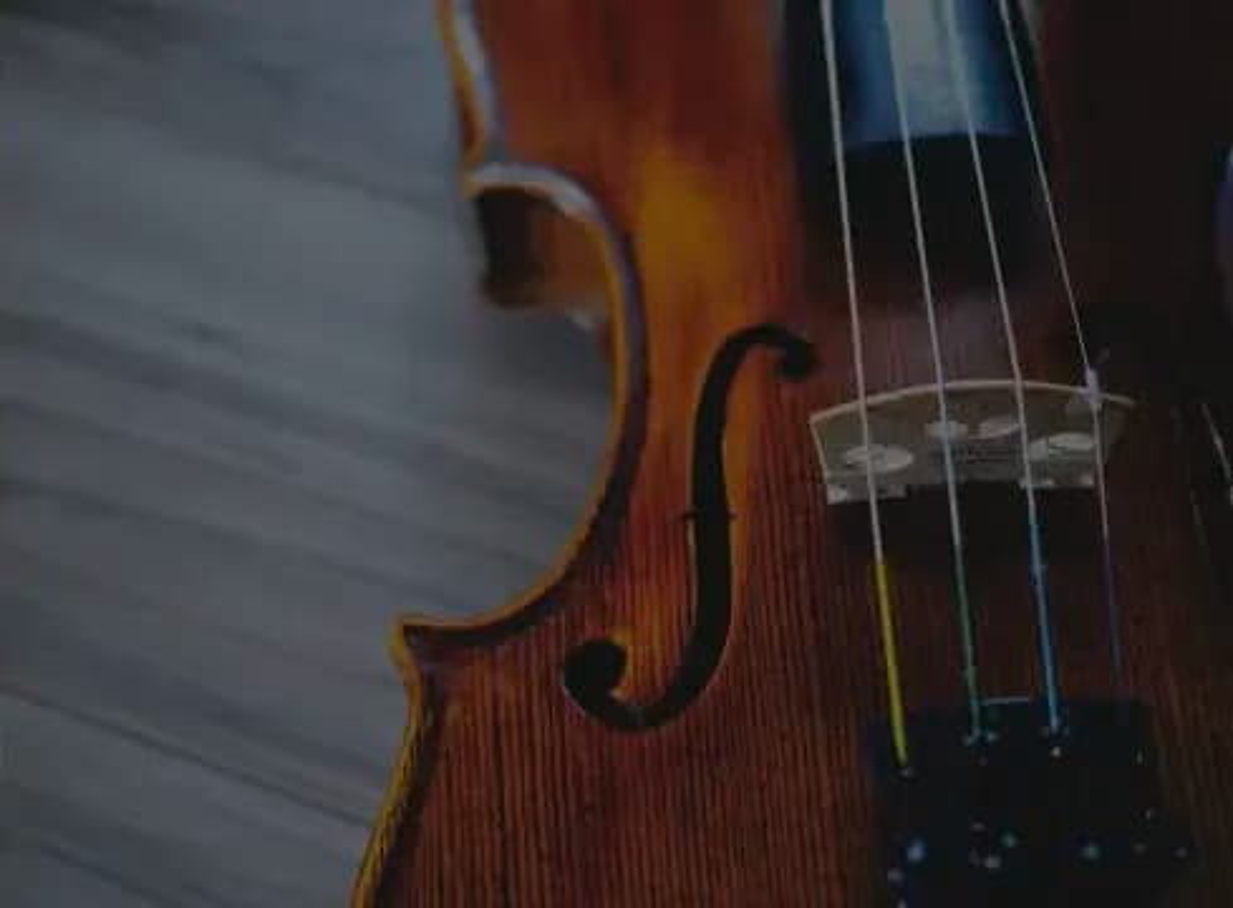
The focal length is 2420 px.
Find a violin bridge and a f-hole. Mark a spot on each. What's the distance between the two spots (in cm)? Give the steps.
Violin bridge: pixel (966, 437), depth ~ 38.9 cm
F-hole: pixel (707, 553), depth ~ 38.8 cm
Gap across the image ~ 4.6 cm
Depth gap = 38.9 - 38.8 = 0.1 cm
Total distance = sqrt(gap across the image**2 + depth gap**2) = sqrt(4.6**2 + 0.1**2) = 4.6 cm
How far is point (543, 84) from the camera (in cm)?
43.6
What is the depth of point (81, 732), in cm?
49.9
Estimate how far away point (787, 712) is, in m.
0.374
